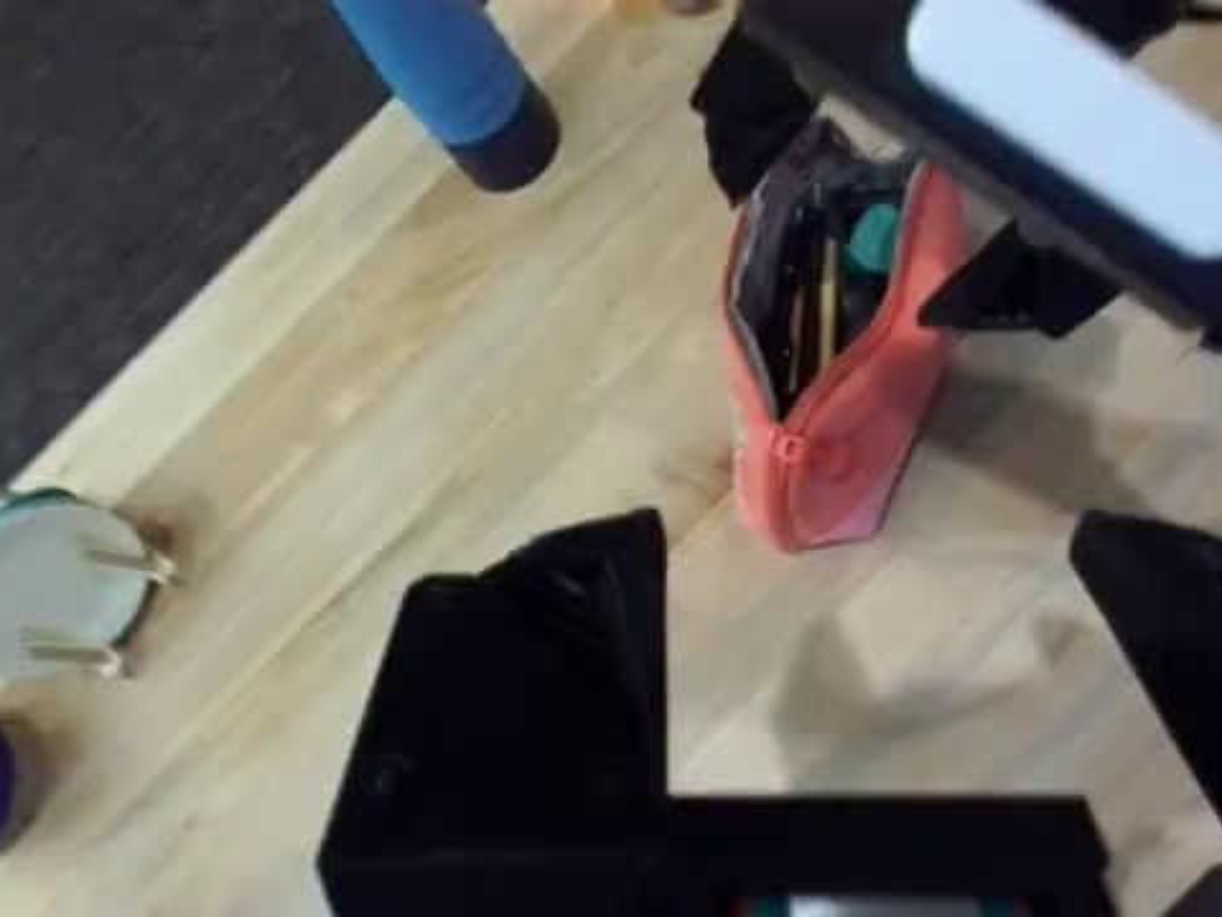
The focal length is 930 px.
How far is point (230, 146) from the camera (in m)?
1.95
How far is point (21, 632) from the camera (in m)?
0.57
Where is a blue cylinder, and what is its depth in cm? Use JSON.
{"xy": [444, 59], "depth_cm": 52.6}
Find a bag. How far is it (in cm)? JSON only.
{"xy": [838, 360], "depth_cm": 44.6}
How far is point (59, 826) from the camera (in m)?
0.61
